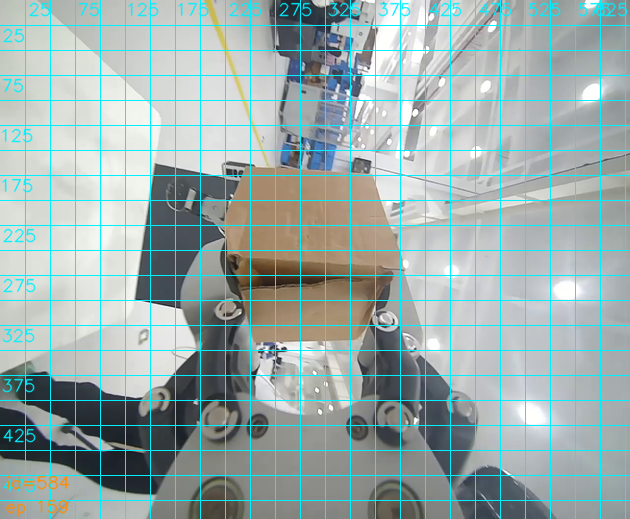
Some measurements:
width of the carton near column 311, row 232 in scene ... 73 millimeters
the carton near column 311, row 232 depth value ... 105 millimeters
